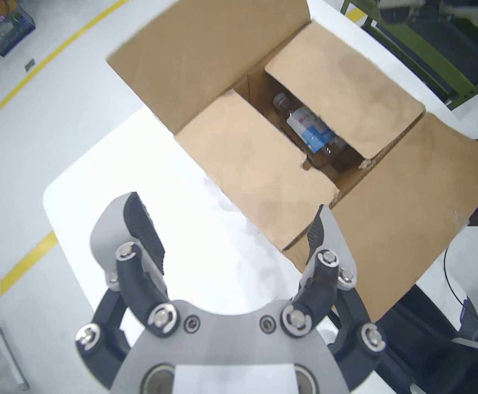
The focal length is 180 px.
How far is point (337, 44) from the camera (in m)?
0.267
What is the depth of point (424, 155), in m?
0.218
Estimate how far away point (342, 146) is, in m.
0.349
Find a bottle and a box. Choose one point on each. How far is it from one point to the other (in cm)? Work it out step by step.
Bottle: at (322, 143), depth: about 34.0 cm
Box: at (208, 66), depth: about 25.1 cm
Gap across the image: about 22.6 cm
Depth gap = 34.0 - 25.1 = 8.9 cm
Total distance = sqrt(gap across the image^2 + depth gap^2) = sqrt(22.6^2 + 8.9^2) = 24.3 cm
